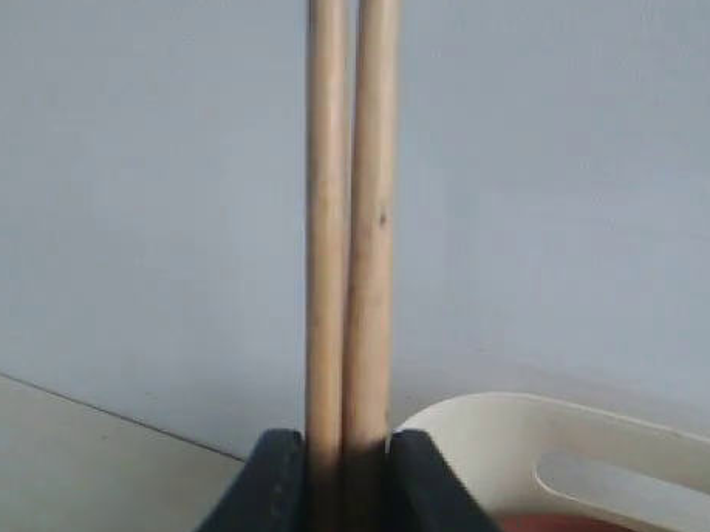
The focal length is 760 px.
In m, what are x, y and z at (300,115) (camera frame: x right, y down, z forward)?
(-0.024, -0.066, 0.332)

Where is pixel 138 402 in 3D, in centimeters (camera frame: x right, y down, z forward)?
(-15.1, 9.5, 52.9)

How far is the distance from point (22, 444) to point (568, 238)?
1.379ft

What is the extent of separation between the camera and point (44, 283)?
19.80 inches

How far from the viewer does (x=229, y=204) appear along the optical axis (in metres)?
0.381

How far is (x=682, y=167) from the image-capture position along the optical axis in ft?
0.870

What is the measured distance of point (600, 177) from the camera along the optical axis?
0.922ft

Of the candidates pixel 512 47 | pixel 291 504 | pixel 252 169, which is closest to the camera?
pixel 291 504

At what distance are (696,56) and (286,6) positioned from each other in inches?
6.08

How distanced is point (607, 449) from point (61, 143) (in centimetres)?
31.8

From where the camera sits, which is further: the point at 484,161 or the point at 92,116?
the point at 92,116

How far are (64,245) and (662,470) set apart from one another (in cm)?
35.4

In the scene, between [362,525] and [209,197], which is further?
[209,197]

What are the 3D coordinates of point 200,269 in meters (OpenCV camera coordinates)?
(-0.085, 0.002, 0.419)

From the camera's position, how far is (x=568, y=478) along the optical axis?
351 mm

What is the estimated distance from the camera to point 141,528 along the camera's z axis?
18.35 inches

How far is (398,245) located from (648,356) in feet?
0.373

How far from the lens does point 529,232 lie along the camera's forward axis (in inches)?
12.11

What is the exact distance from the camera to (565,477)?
35.2 cm

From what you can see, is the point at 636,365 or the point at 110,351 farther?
the point at 110,351

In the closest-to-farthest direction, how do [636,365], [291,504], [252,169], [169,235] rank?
1. [291,504]
2. [636,365]
3. [252,169]
4. [169,235]

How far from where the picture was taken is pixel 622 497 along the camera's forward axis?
34.4 cm

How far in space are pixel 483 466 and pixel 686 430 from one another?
0.086 meters
